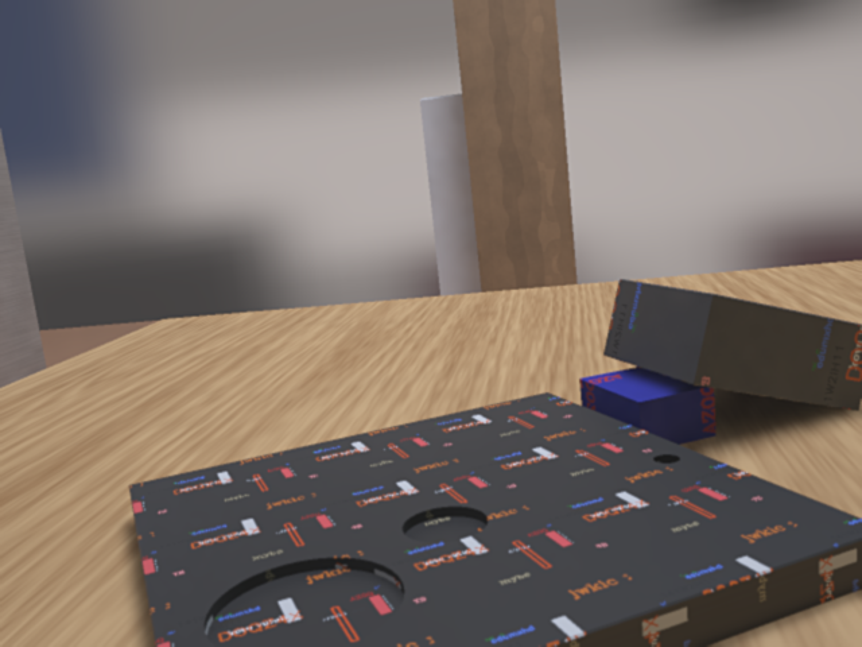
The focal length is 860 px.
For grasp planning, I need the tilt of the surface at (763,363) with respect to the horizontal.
90 deg
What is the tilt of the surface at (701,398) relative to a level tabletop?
90 deg
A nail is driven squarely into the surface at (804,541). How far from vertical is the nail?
0 deg
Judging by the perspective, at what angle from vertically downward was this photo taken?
80 deg
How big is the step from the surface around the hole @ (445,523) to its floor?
0.4 centimetres
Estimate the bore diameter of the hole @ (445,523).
2.7 centimetres
